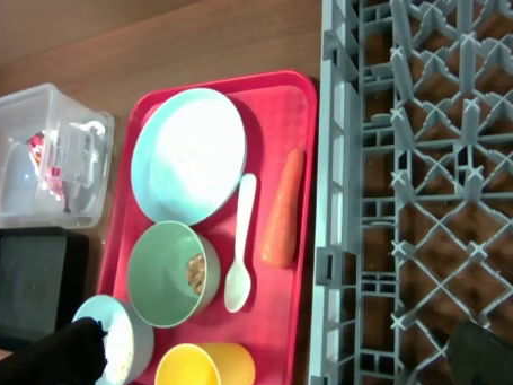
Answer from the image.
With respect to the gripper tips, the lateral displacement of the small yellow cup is 69 mm to the left.
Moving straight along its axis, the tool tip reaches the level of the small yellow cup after 190 mm.
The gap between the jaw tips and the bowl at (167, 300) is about 382 mm.
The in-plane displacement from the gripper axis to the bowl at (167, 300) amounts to 132 mm to the left and 222 mm down.
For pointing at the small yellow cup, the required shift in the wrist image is down.
